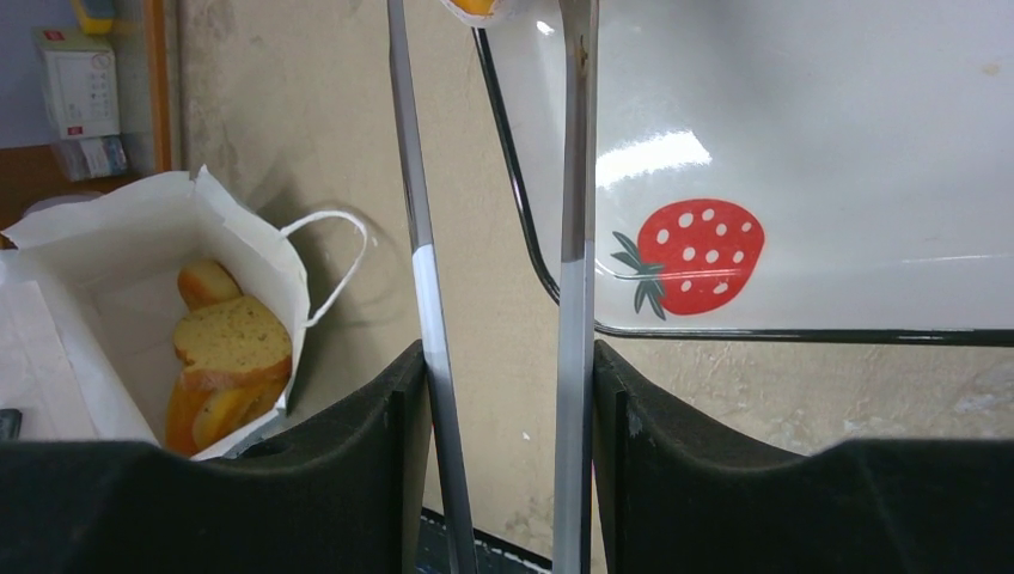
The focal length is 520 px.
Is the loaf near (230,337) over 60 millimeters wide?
Yes
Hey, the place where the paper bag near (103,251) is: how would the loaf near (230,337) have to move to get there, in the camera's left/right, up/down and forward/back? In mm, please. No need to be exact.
62 millimeters left, 72 millimeters up, 68 millimeters back
